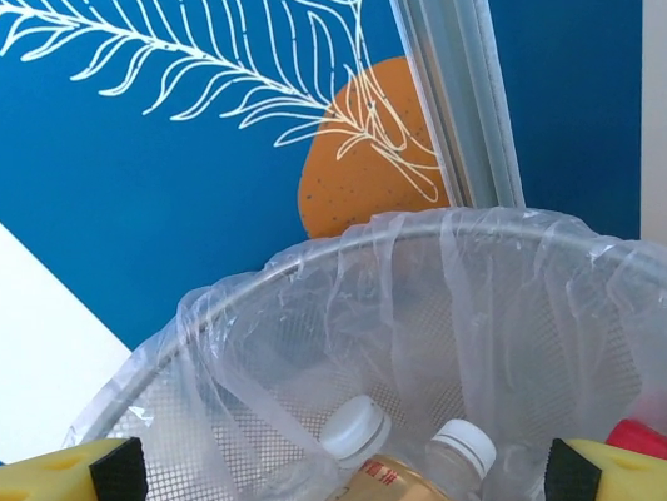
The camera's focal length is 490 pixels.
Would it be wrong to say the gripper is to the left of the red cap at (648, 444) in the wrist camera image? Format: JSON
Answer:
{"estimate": "no"}
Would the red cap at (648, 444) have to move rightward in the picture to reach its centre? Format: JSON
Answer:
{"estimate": "no"}
